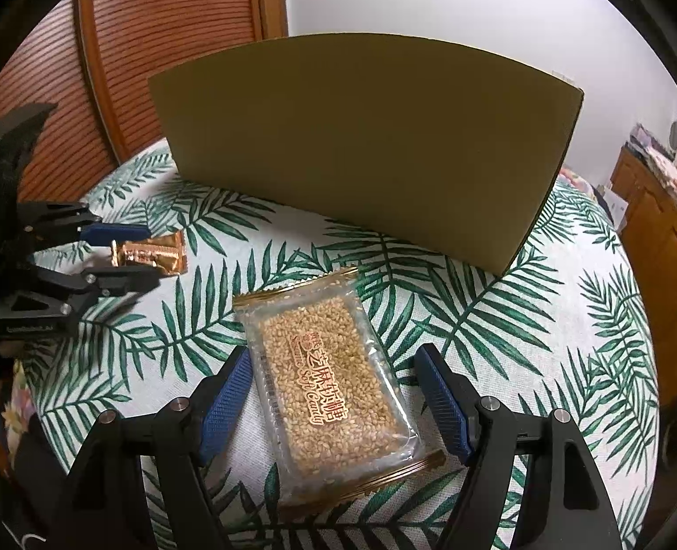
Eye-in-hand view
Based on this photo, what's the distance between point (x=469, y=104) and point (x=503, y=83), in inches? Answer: About 0.8 inches
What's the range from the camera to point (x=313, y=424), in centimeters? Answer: About 8.7 centimeters
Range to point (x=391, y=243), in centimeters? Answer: About 17.2 centimeters
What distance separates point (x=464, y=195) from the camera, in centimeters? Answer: About 12.8 centimeters
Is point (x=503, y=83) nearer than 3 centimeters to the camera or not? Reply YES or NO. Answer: NO
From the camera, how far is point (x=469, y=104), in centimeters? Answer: About 9.1 centimeters
